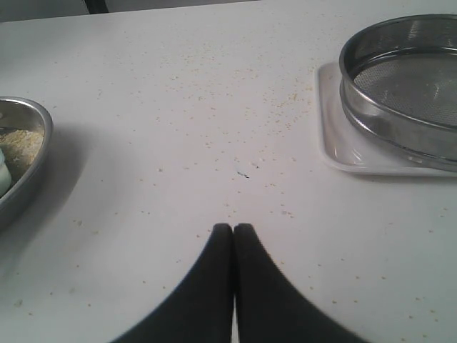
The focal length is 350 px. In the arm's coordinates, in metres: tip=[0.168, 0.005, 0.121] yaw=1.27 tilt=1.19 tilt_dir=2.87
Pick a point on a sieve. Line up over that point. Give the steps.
Sieve: pixel (398, 63)
Where the gripper would land: below the image
Error right in the image: about 0.189 m
Error up in the image: about 0.309 m
Image right, in the arm's axes = (cos(yaw), sin(yaw)) = (cos(1.27), sin(1.27)) = (0.296, 0.955)
Image up, in the arm's axes = (-sin(yaw), cos(yaw)) = (-0.955, 0.296)
Move = error right * image right + error up * image up = 0.189 * (0.296, 0.955) + 0.309 * (-0.955, 0.296) = (-0.239, 0.272) m
Target = tip + move = (0.168, 0.005) + (-0.239, 0.272) = (-0.071, 0.277) m
Distance to move = sqrt((-0.239)^2 + 0.272^2) = 0.362 m
Lined up before the move (within 0.02 m)? 0.362 >= 0.02, so no
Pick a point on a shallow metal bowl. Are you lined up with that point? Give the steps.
Shallow metal bowl: pixel (21, 113)
Where the gripper would land: below the image
Error right in the image: about -0.237 m
Error up in the image: about 0.255 m
Image right, in the arm's axes = (cos(yaw), sin(yaw)) = (cos(1.27), sin(1.27)) = (0.296, 0.955)
Image up, in the arm's axes = (-sin(yaw), cos(yaw)) = (-0.955, 0.296)
Move = error right * image right + error up * image up = -0.237 * (0.296, 0.955) + 0.255 * (-0.955, 0.296) = (-0.314, -0.151) m
Target = tip + move = (0.168, 0.005) + (-0.314, -0.151) = (-0.146, -0.146) m
Distance to move = sqrt((-0.314)^2 + (-0.151)^2) = 0.348 m
Lined up (within 0.02 m)? 0.348 >= 0.02, so no
